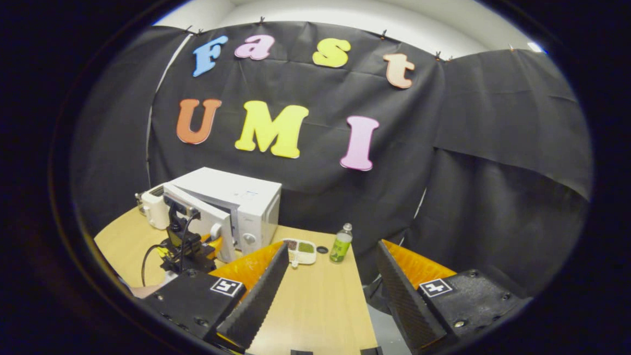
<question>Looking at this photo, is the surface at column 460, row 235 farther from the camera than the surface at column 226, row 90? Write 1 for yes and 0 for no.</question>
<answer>0</answer>
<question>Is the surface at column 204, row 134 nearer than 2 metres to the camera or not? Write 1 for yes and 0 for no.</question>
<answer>1</answer>
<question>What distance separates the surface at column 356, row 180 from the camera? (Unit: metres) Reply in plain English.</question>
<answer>Seen from the camera, the surface at column 356, row 180 lies at a depth of 0.920 metres.</answer>
